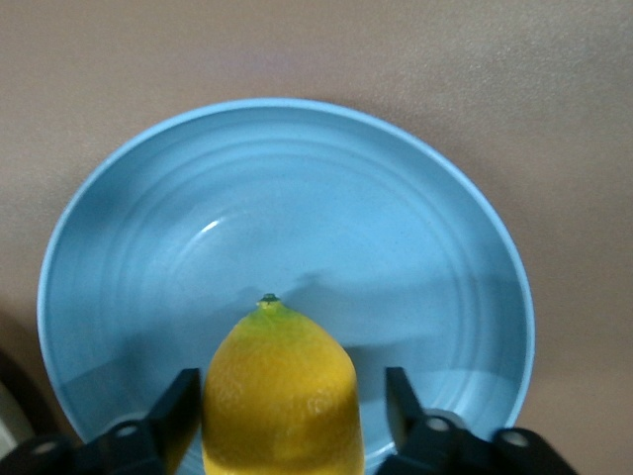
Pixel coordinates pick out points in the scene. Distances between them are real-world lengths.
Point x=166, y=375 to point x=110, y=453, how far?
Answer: ~8.0 centimetres
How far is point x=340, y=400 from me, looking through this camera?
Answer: Roughly 13.0 centimetres from the viewpoint.
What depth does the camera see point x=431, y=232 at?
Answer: I'd estimate 14.7 centimetres.
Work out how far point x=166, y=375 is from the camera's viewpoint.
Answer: 17.6 centimetres or so.
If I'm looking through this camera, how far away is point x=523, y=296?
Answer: Depth: 13.5 centimetres.
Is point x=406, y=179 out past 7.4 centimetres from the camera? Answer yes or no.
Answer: yes
